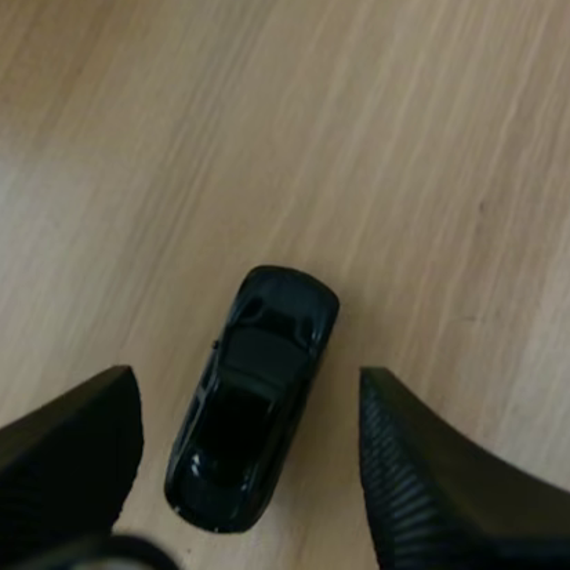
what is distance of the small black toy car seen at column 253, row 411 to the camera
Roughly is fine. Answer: approximately 14 cm
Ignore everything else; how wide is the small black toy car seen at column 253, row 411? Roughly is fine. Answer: approximately 3 cm
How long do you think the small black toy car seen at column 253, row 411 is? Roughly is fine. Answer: approximately 7 cm
